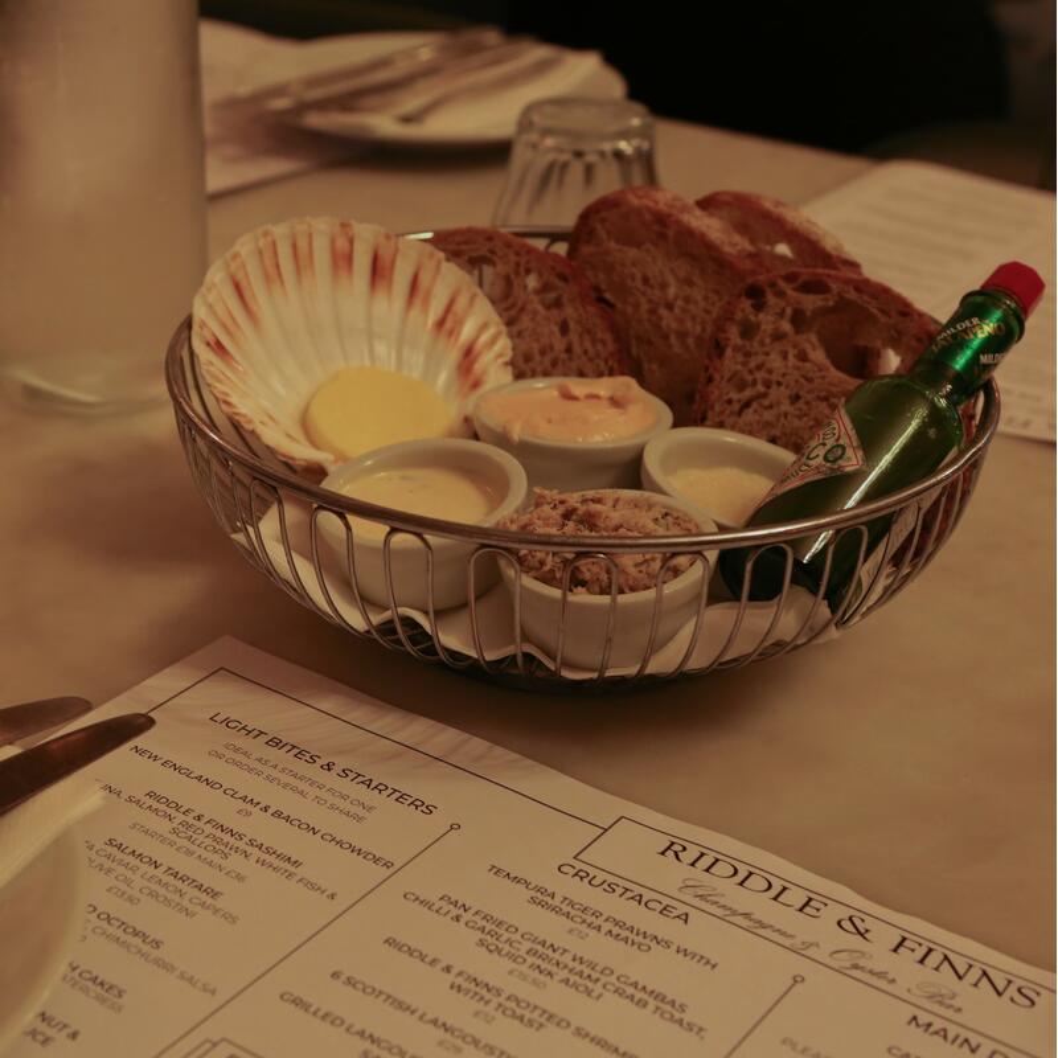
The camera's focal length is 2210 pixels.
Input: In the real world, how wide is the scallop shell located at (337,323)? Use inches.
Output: roughly 4.0 in
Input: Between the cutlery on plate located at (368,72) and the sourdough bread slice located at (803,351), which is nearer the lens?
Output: the sourdough bread slice
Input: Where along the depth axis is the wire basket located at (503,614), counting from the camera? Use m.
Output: roughly 0.634 m
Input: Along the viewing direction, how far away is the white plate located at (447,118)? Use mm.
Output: roughly 1109 mm
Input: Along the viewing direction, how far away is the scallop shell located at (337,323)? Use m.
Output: roughly 0.735 m
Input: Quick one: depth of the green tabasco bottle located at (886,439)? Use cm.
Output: roughly 64.2 cm
